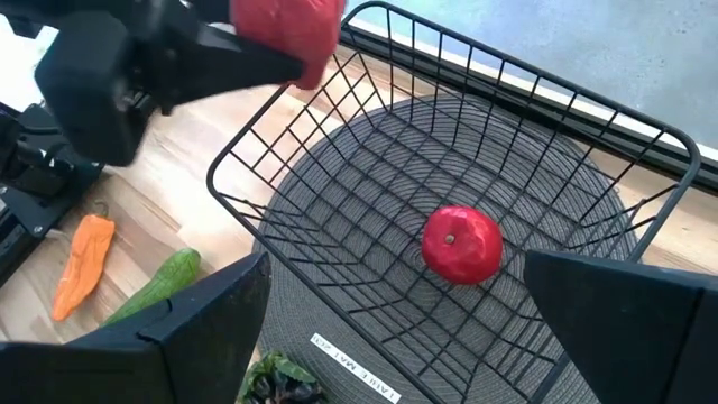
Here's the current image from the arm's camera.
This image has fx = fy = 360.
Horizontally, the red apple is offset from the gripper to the right.
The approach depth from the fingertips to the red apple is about seventeen centimetres.
